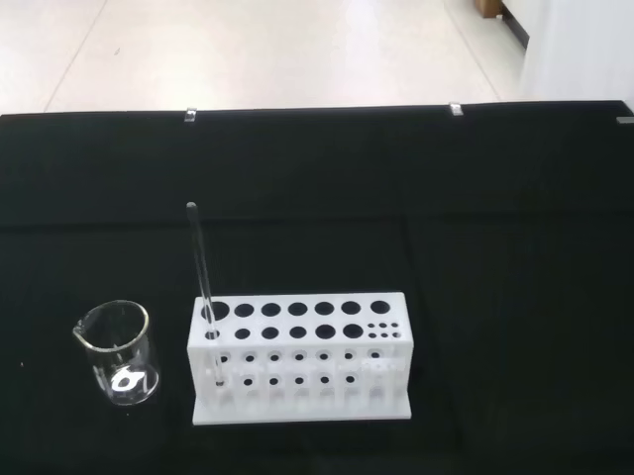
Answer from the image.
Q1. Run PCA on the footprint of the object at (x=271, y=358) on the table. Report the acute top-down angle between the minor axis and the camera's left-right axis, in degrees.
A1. 87°

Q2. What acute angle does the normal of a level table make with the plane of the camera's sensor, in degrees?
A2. 41°

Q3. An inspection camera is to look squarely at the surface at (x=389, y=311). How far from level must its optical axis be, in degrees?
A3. 87°

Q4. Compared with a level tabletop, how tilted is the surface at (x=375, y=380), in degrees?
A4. 79°

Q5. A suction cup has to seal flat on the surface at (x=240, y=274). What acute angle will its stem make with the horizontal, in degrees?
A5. 90°

